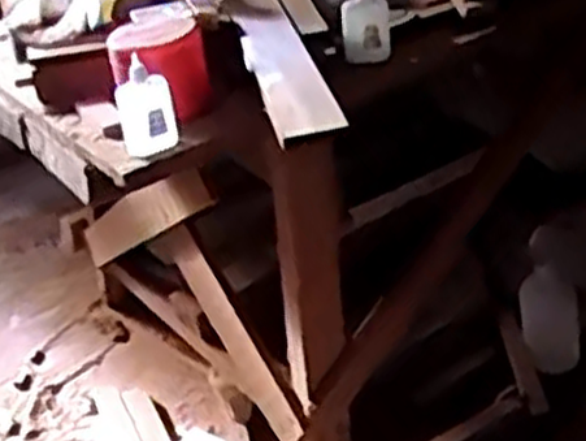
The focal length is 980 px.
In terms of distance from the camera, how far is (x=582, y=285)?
5.486 ft

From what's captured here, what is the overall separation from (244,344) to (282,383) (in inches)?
3.39

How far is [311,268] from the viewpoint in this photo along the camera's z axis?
1.252 meters

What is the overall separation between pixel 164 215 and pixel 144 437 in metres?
0.374

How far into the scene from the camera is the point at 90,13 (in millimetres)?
1189

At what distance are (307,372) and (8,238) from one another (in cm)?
101.0

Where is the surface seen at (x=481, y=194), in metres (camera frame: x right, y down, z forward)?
(0.262, -0.036, 1.351)

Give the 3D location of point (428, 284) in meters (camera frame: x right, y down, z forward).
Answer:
(0.190, 0.089, 1.373)

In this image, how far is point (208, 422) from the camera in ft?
5.254

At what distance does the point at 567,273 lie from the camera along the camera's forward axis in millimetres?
1666

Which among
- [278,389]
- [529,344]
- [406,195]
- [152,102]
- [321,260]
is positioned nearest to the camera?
[152,102]

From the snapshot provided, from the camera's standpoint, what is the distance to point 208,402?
1.629 meters

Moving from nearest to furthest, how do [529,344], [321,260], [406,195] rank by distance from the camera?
[321,260] < [529,344] < [406,195]

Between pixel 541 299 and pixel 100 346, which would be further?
pixel 100 346

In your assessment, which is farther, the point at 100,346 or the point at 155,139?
the point at 100,346

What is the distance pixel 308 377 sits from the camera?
51.57 inches

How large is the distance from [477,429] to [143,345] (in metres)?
0.633

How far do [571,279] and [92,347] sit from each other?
0.859 metres

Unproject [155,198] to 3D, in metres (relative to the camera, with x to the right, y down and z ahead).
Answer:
(-0.201, -0.033, 1.437)

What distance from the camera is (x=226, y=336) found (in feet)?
4.715

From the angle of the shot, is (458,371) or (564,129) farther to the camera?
(564,129)

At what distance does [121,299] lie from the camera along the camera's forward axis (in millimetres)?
1873

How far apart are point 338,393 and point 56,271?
87.7 centimetres
